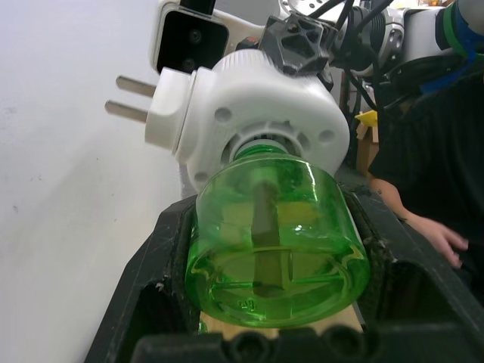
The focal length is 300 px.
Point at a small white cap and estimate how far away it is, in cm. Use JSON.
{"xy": [165, 120], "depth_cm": 10.2}
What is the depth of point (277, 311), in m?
0.077
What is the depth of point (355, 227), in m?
0.074
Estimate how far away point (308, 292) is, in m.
0.076
